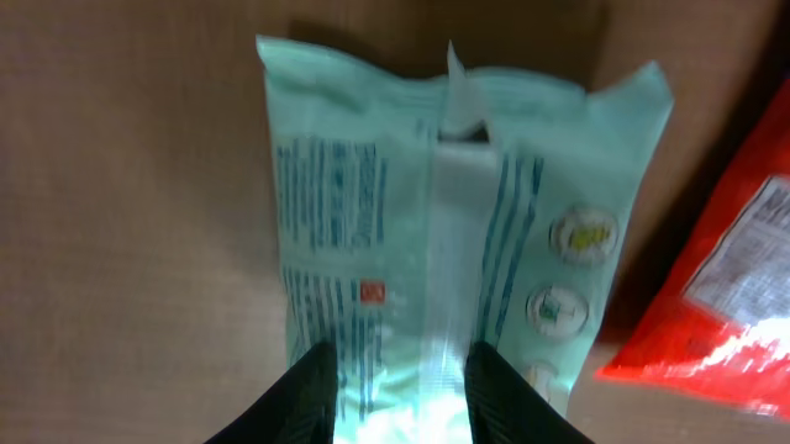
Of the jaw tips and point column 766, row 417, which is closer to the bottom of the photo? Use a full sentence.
Point column 766, row 417 is closer to the bottom edge than the jaw tips.
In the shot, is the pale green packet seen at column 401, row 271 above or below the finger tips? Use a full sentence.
In the shot, the pale green packet seen at column 401, row 271 is above the finger tips.
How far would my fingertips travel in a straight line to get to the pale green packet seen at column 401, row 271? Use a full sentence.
The pale green packet seen at column 401, row 271 is located 0.027 m from the end effector's fingertips.
